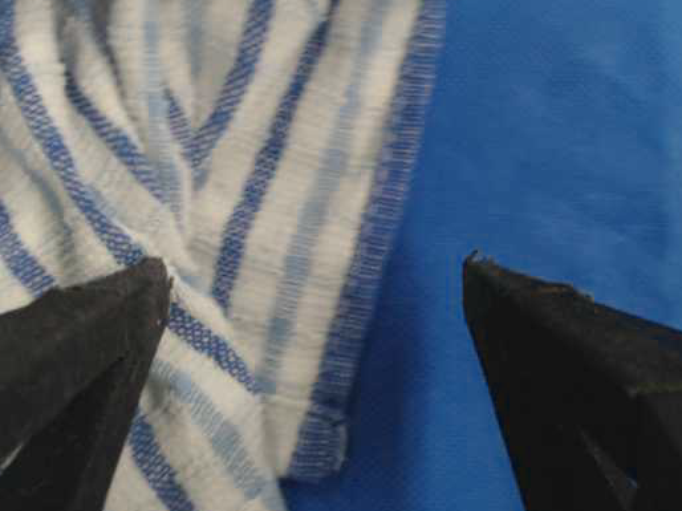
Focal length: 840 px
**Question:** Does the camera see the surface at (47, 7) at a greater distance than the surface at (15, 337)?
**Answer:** Yes.

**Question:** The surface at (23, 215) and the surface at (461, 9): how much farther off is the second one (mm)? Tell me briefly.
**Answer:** 26 mm, approximately.

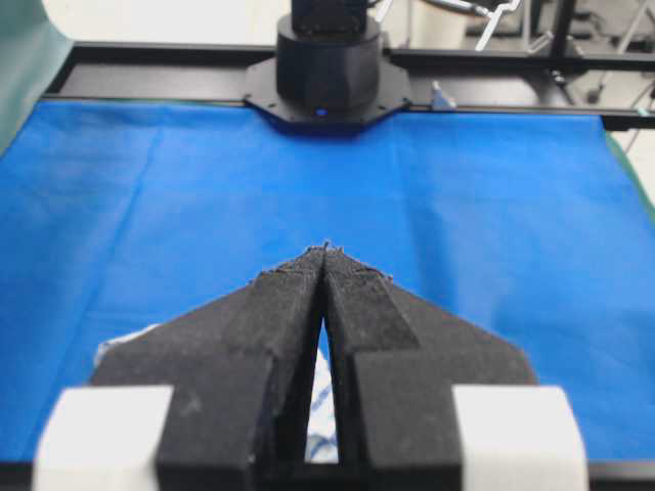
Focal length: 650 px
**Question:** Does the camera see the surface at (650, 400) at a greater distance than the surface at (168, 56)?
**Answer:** No.

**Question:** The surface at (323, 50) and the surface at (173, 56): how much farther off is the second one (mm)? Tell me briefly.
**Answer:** 194 mm, approximately.

